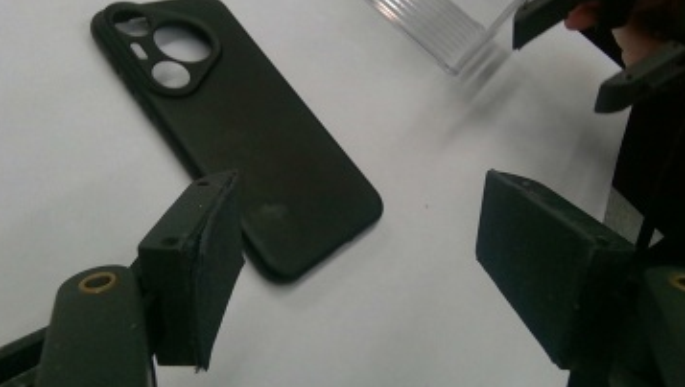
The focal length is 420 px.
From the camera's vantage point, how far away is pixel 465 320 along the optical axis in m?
0.216

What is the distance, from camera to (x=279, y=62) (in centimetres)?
24.9

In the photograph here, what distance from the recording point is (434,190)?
0.253 metres

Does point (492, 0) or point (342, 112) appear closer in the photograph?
point (342, 112)

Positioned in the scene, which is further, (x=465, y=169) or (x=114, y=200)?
(x=465, y=169)

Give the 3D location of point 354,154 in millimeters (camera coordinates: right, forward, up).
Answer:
(6, 239, 22)

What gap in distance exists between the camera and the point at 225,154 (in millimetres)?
189

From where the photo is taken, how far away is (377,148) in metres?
0.249

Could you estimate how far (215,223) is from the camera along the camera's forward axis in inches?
3.25

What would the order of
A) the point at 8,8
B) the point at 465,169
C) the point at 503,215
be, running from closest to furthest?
the point at 503,215, the point at 8,8, the point at 465,169

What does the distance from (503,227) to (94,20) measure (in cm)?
20.6

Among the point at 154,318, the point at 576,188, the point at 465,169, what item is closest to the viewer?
the point at 154,318

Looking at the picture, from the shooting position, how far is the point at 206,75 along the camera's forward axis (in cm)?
20.4

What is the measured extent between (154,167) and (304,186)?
68 mm

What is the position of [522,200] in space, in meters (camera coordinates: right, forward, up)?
(0.038, 0.091, -0.001)

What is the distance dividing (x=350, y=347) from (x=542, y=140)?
24.0 cm

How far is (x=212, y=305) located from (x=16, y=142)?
0.141 metres

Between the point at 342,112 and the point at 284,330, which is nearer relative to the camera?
the point at 284,330

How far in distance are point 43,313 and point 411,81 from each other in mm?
251

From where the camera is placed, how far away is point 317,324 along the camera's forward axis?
18.0 cm

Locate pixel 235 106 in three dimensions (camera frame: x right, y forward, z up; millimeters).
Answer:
(-54, 204, 43)

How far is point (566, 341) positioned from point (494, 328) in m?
0.155

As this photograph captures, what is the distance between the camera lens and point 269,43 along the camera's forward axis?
253 millimetres
